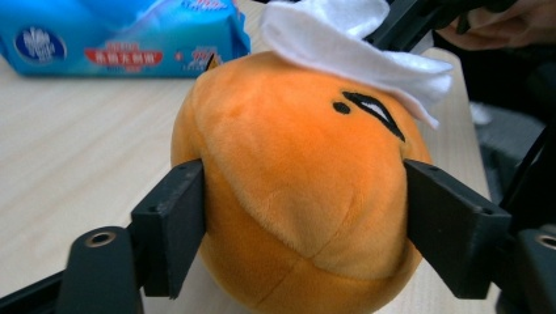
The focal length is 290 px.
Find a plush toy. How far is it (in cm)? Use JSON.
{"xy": [298, 130], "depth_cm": 7.5}
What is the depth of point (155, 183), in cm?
18.7
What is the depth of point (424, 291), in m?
0.16
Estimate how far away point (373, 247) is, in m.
0.07
